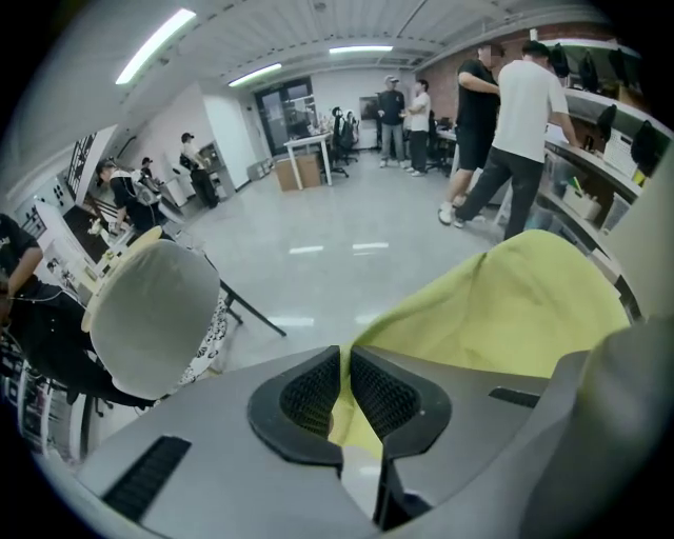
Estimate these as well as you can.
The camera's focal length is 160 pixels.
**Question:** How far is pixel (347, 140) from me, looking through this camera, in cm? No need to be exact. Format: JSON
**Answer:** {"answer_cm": 212}

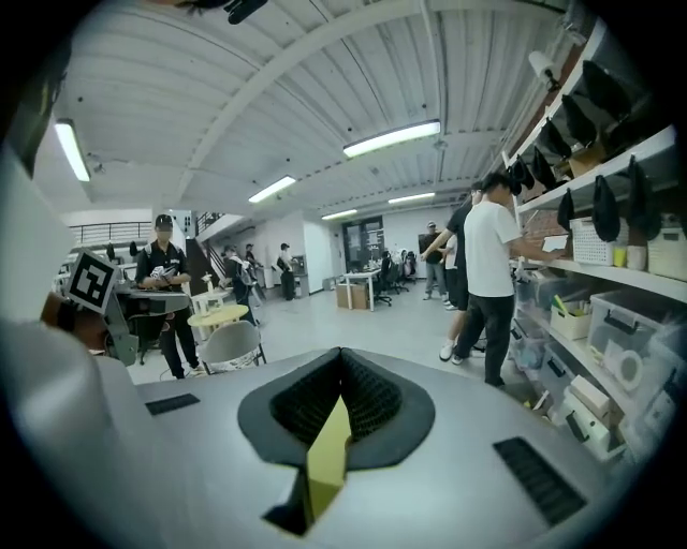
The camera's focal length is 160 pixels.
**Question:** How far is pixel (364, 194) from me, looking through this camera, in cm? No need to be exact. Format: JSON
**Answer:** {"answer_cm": 440}

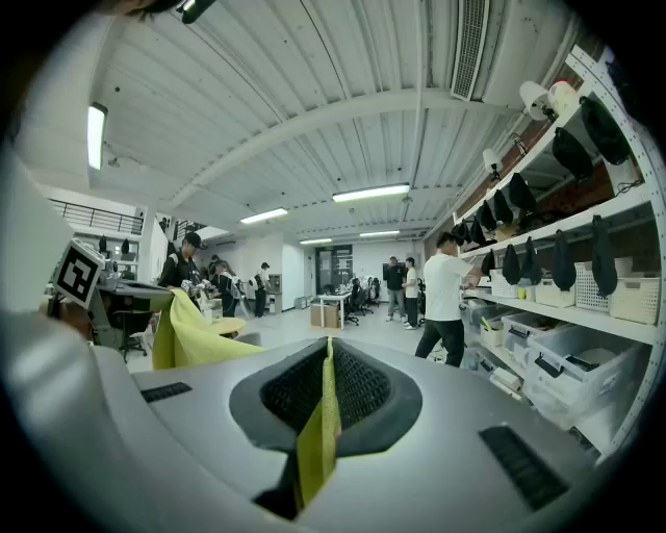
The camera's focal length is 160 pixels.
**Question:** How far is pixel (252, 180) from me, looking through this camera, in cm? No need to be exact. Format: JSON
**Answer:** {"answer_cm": 238}

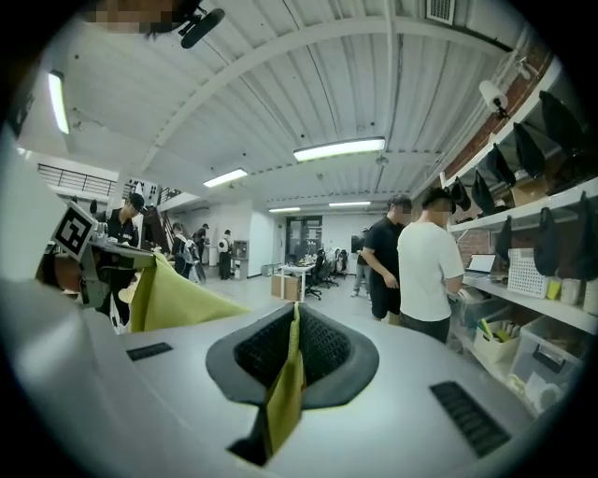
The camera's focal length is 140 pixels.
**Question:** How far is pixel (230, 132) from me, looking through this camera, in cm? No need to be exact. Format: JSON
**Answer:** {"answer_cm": 173}

